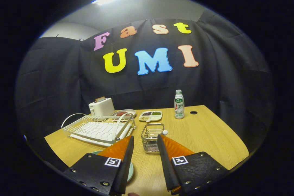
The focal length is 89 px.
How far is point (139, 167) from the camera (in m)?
0.20
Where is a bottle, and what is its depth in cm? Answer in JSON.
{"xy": [179, 104], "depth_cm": 50.1}
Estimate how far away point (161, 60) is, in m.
0.76
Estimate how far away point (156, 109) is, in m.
0.79
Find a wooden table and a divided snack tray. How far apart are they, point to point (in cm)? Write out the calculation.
Wooden table: pixel (208, 135), depth: about 28.6 cm
Divided snack tray: pixel (150, 115), depth: about 61.4 cm
Gap across the image: about 24.2 cm
Depth gap = 61.4 - 28.6 = 32.8 cm
Total distance = sqrt(gap across the image^2 + depth gap^2) = sqrt(24.2^2 + 32.8^2) = 40.8 cm
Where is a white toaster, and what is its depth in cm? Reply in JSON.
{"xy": [101, 106], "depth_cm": 63.2}
